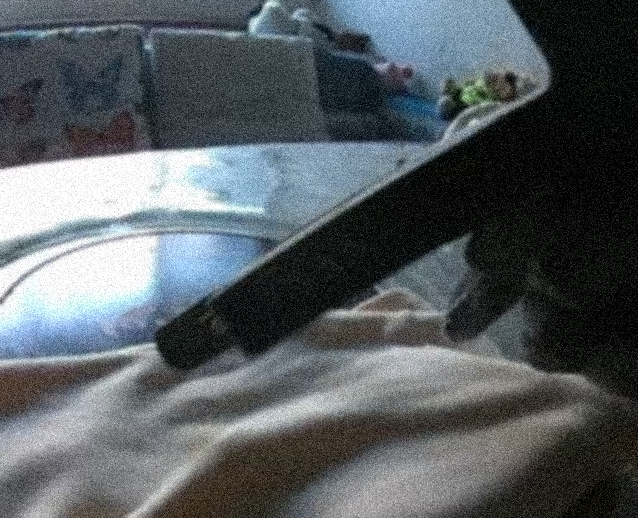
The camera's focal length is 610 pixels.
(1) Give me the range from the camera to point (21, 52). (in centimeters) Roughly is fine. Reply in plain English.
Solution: Judging by eye, point (21, 52) is 155 centimetres from the camera.
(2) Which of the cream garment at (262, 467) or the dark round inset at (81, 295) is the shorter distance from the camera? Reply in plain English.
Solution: Between the dark round inset at (81, 295) and the cream garment at (262, 467), the nearer to the camera turns out to be the cream garment.
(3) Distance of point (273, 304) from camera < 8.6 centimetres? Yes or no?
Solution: No
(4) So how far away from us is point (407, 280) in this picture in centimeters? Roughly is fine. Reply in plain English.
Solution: Seen from the camera, point (407, 280) lies at a depth of 39 centimetres.
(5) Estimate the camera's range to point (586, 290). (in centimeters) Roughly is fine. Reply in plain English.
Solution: The picture puts point (586, 290) at a depth of 15 centimetres.
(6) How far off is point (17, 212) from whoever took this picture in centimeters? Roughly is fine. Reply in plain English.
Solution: Point (17, 212) lies at roughly 44 centimetres from the camera.
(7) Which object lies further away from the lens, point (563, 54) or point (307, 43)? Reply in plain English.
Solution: Of point (563, 54) and point (307, 43), the one sitting further away is point (307, 43).
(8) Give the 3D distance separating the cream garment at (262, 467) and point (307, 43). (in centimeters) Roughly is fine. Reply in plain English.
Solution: The distance from the cream garment at (262, 467) to point (307, 43) is 211 centimetres.
